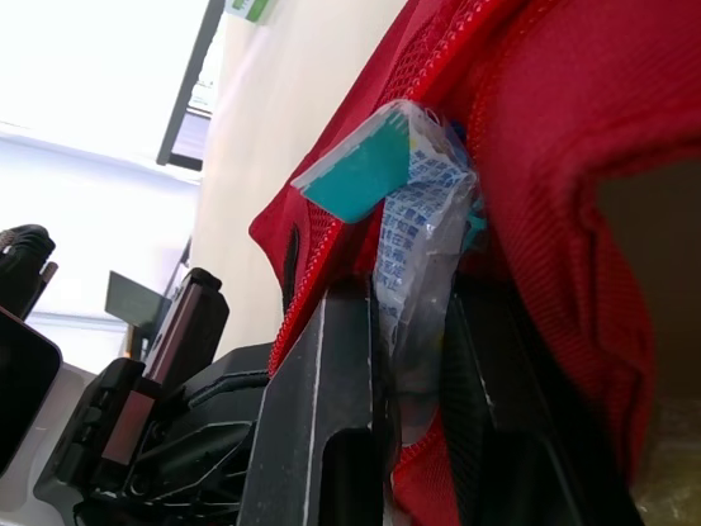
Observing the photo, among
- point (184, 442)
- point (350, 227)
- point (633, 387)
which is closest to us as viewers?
point (633, 387)

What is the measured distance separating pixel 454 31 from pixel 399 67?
0.020m

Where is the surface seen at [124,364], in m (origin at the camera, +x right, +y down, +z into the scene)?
(-0.062, 0.028, 0.136)

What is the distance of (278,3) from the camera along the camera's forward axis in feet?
1.381

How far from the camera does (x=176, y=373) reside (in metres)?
0.151

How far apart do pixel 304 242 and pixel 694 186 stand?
0.263 feet

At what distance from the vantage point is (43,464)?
0.136 metres

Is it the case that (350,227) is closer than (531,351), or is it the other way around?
(531,351)

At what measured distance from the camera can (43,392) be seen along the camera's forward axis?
0.144 m

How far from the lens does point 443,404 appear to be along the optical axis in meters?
0.073

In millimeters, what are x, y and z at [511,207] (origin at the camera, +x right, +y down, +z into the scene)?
(21, -7, 65)

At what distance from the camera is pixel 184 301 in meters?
0.167

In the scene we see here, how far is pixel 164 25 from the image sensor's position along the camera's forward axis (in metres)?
0.871

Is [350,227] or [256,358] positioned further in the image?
[256,358]

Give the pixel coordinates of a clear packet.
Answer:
[418,195]

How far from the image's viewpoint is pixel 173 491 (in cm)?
11.9
